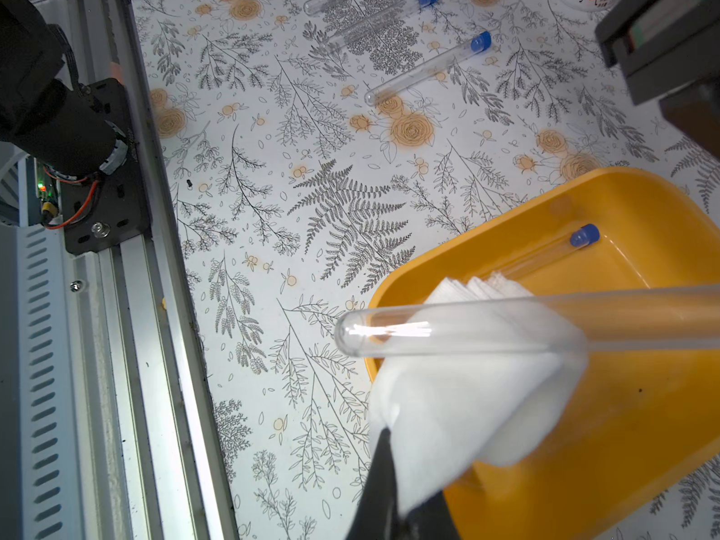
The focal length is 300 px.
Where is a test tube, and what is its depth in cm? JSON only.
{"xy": [472, 46], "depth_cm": 34.5}
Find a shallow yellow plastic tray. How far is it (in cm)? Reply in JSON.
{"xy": [657, 410], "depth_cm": 21.5}
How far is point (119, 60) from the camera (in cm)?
36.6
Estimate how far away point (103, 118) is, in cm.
32.3
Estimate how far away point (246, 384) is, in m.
0.24
